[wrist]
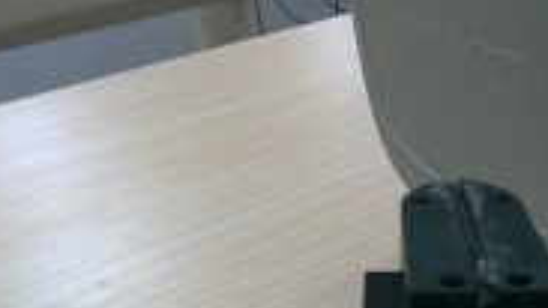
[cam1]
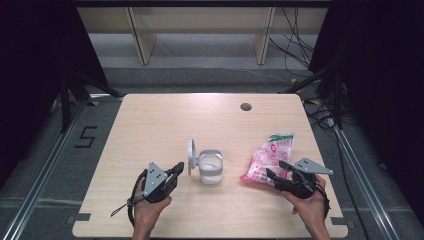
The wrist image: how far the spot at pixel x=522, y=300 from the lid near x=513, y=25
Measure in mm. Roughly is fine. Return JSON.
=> {"estimate_mm": 52}
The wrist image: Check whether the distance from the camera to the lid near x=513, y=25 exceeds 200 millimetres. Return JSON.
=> {"estimate": false}
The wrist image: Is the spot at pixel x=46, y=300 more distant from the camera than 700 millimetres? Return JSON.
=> {"estimate": false}
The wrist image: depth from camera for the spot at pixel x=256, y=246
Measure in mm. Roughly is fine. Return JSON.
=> {"estimate_mm": 306}
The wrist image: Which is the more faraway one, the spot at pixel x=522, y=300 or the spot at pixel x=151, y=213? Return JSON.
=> {"estimate": "spot at pixel x=151, y=213"}
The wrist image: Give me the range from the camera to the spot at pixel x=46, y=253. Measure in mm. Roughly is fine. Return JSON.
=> {"estimate_mm": 327}
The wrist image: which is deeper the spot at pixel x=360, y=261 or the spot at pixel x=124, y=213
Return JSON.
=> {"estimate": "spot at pixel x=124, y=213"}
